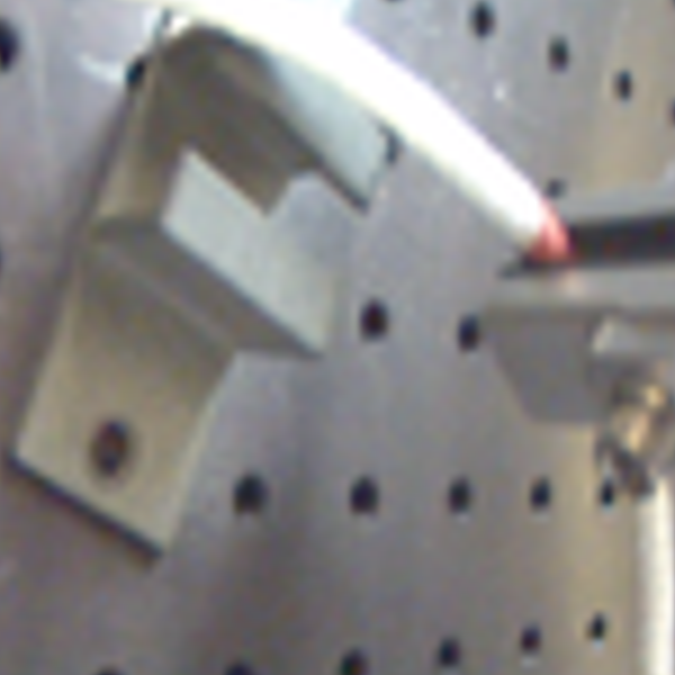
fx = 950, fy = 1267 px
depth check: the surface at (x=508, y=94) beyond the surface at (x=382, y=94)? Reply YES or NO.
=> YES.
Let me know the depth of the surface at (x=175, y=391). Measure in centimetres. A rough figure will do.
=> 14 cm.
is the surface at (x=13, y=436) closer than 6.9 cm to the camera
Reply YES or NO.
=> NO.
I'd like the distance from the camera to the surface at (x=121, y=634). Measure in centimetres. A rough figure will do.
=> 14 cm.
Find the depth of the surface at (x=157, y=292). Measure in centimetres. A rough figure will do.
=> 14 cm.
